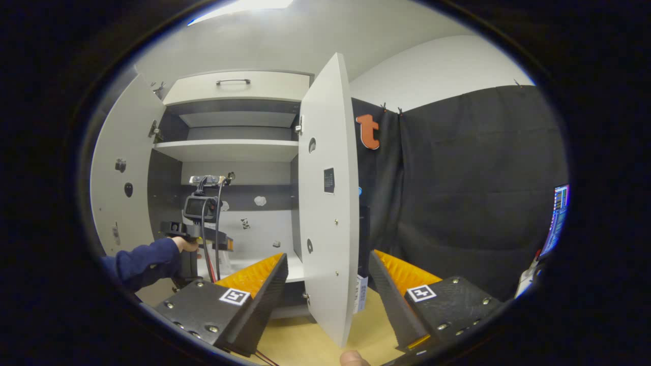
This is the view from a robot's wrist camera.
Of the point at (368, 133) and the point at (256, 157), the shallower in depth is the point at (256, 157).
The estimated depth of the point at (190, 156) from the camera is 43.2 cm.
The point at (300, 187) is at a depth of 41.2 cm.
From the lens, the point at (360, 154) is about 92.7 cm away.
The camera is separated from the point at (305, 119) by 38.8 cm.
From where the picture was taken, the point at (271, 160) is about 61.2 cm away.
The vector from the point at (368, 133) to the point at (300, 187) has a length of 75.0 cm.
